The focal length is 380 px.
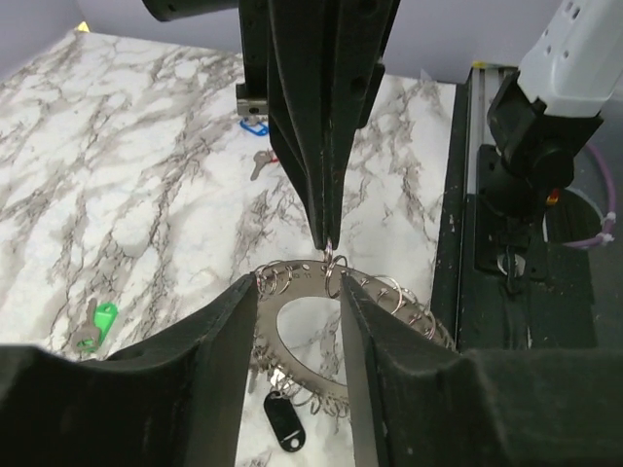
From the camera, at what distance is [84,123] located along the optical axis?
545 millimetres

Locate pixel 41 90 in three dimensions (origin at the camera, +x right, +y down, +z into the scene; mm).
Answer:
(-431, -232, 595)

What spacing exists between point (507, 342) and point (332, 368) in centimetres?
16.4

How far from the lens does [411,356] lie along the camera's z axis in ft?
0.24

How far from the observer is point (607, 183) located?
1.505 feet

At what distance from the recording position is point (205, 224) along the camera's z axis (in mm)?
432

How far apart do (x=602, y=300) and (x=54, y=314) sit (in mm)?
534

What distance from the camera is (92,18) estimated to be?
74.2 centimetres

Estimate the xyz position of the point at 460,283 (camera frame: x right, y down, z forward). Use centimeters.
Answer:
(15.0, 4.7, 38.9)

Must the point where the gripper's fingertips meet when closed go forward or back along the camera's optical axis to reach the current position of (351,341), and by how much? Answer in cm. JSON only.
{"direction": "back", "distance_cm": 4.5}

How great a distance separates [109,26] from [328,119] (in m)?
0.79

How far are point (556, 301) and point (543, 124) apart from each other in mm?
171

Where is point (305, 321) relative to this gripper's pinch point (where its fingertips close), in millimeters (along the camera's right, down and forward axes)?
(-2, 60, 212)

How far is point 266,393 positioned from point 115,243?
23.6 centimetres

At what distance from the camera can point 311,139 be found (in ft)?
0.58

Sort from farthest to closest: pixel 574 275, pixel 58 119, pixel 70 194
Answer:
pixel 58 119, pixel 70 194, pixel 574 275

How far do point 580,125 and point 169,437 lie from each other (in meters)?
0.38

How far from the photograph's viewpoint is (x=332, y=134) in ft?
0.58

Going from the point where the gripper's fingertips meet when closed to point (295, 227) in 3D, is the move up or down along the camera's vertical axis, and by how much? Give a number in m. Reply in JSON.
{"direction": "up", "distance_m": 0.031}

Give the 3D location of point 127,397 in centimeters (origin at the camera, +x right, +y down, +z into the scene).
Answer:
(-2.4, 2.0, 4.8)

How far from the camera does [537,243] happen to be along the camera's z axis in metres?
0.41

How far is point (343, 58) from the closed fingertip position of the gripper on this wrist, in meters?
0.10

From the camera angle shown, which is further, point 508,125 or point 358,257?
point 358,257

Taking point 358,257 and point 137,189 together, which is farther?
point 137,189

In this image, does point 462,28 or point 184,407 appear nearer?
point 184,407

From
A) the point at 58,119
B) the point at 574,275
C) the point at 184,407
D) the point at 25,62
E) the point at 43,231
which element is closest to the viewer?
the point at 184,407

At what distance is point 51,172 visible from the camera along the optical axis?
484mm
